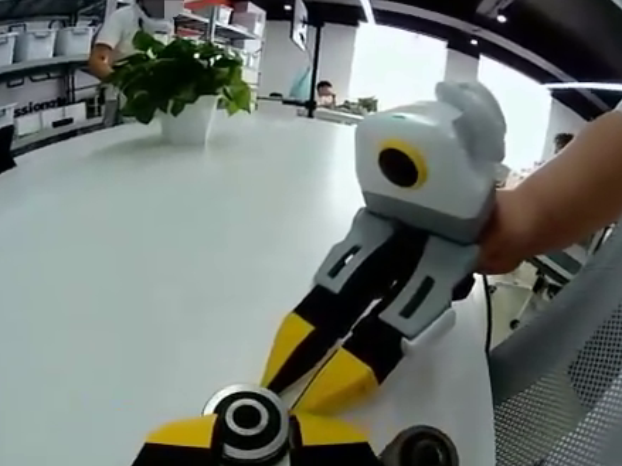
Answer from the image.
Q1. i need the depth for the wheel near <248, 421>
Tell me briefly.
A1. Approximately 11.3cm.

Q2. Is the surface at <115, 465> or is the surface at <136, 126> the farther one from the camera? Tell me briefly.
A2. It would be the surface at <136, 126>.

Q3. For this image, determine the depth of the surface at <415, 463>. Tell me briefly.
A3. 10.3cm.

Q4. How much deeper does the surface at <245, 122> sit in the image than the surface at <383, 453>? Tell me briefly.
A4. Approximately 104.7cm.

